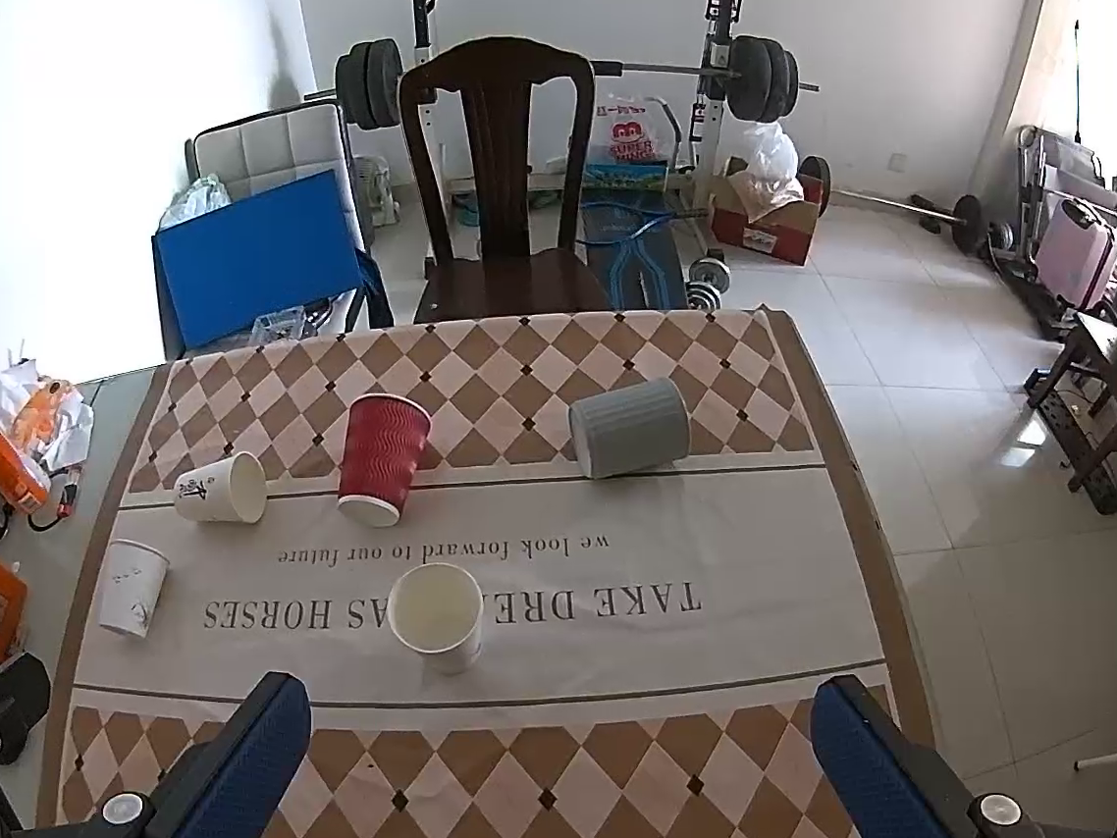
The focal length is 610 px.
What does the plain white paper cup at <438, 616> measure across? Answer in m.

0.078 meters.

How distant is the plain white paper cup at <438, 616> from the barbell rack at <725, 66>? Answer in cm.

207.0 centimeters.

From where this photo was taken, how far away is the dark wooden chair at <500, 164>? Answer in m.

1.195 meters.

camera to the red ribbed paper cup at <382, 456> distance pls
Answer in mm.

553 millimeters.

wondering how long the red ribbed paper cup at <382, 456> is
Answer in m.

0.128 meters.

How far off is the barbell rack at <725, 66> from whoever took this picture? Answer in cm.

161.0 centimeters.

